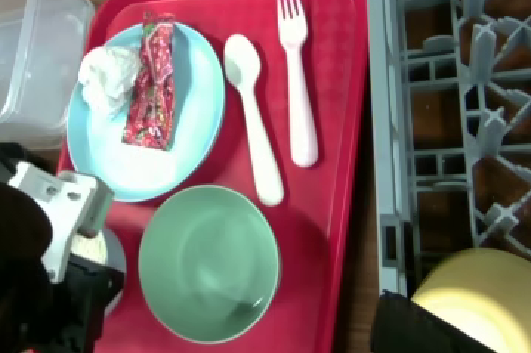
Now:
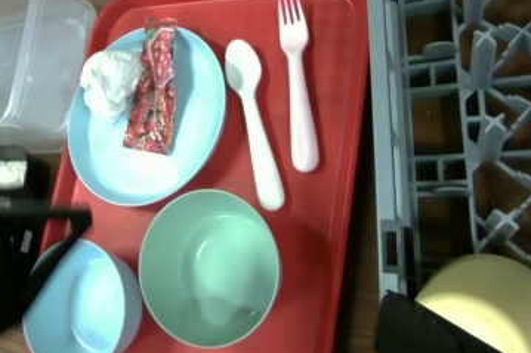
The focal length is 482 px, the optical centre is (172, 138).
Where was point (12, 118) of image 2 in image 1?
[10, 115]
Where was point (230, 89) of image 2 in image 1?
[228, 84]
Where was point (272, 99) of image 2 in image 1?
[272, 94]
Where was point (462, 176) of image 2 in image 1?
[461, 170]
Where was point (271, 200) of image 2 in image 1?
[270, 195]
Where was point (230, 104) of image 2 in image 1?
[229, 99]
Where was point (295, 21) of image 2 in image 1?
[293, 16]
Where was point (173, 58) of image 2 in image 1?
[172, 53]
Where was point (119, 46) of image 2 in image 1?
[117, 42]
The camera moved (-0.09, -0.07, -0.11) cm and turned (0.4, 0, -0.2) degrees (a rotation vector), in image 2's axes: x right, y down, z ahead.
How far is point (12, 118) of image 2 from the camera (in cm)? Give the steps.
In image 1: (10, 115)
Lens distortion: small
Without the rotation = (10, 115) rotated by (-0.4, 0, 0.2) degrees = (10, 118)
Disparity in x = 10 - 12 = -2 px, too small to triangulate
Depth by eye ≈ 45.2 cm
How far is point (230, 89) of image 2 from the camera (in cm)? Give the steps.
In image 1: (228, 84)
Lens distortion: small
Without the rotation = (228, 84) rotated by (-0.4, 0, 0.2) degrees = (228, 88)
Disparity in x = 228 - 230 = -2 px, too small to triangulate
Depth by eye ≈ 45.3 cm
